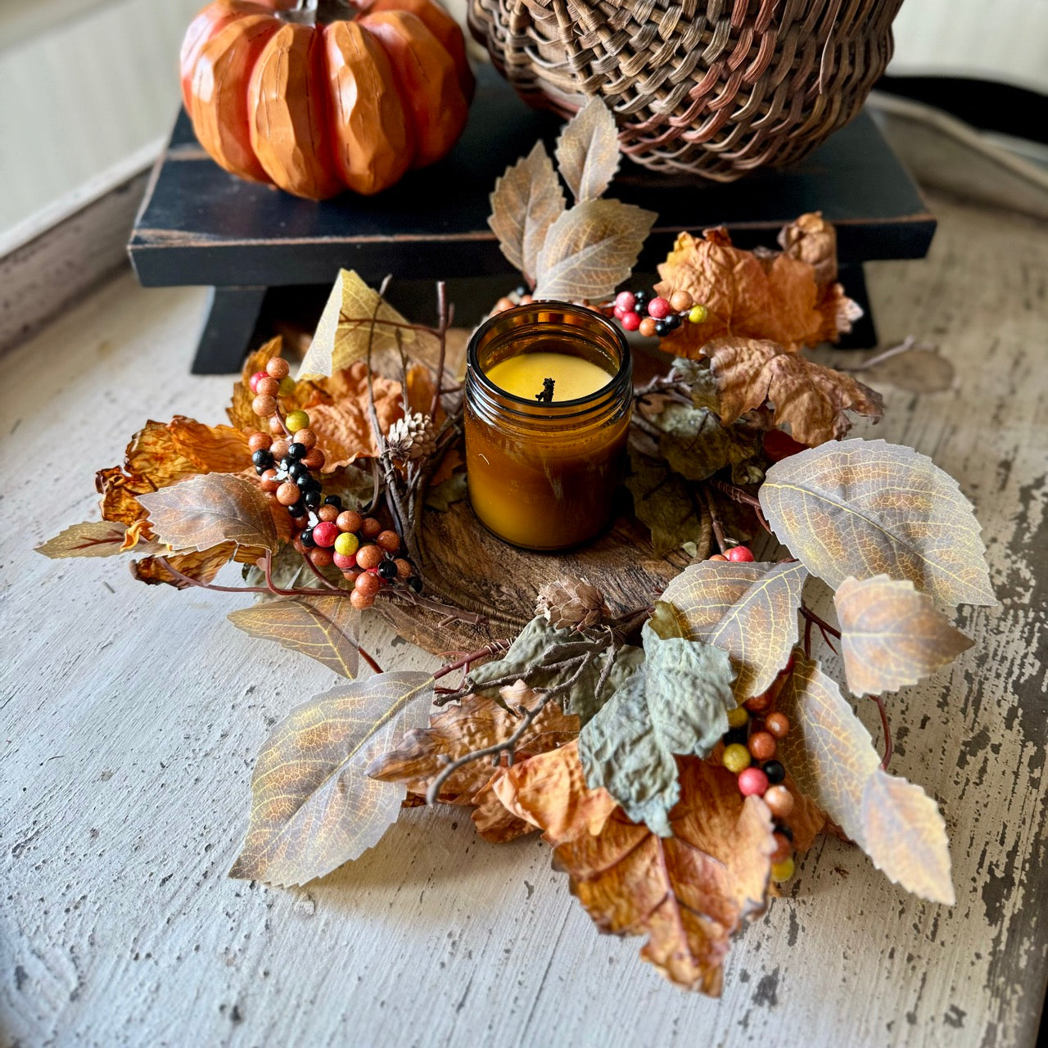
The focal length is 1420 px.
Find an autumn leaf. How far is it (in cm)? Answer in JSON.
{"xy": [656, 867], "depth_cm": 52.8}
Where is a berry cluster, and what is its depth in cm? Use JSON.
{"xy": [310, 503], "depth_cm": 61.7}
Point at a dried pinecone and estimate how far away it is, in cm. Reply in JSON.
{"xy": [571, 603], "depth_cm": 58.4}
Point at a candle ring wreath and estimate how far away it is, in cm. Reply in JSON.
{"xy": [605, 629], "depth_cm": 58.2}
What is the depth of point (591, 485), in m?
0.619
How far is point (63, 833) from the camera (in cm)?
58.3
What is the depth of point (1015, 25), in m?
0.970
